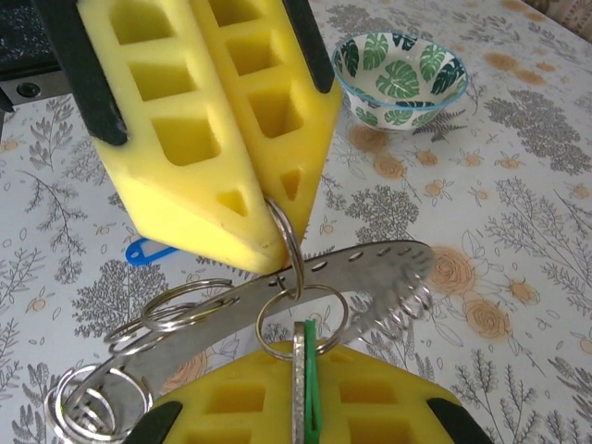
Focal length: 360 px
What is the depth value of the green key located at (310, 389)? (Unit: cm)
roughly 6.6 centimetres

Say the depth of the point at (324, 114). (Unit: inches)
roughly 3.0 inches

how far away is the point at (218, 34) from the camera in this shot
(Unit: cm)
roughly 7.1 centimetres

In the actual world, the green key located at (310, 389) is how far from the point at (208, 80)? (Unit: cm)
roughly 6.1 centimetres

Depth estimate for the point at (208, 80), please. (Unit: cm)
roughly 6.8 centimetres

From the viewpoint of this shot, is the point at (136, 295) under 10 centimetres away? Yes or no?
no

